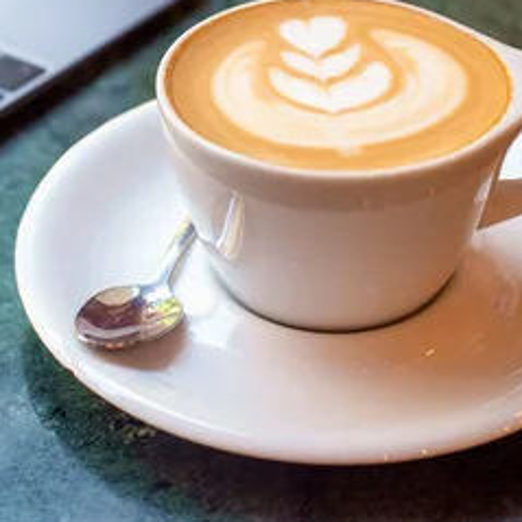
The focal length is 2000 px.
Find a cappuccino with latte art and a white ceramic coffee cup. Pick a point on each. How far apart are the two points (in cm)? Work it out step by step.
Cappuccino with latte art: pixel (335, 86), depth ~ 48.1 cm
White ceramic coffee cup: pixel (372, 212), depth ~ 44.7 cm
Gap in the image plane ~ 2.9 cm
Depth gap = 48.1 - 44.7 = 3.4 cm
Straight-line distance = sqrt(gap in the image plane**2 + depth gap**2) = sqrt(2.9**2 + 3.4**2) = 4.5 cm
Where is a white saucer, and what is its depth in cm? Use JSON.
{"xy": [313, 378], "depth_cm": 46.3}
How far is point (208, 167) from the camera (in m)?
0.454
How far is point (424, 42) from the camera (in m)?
0.497
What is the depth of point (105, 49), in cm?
60.2
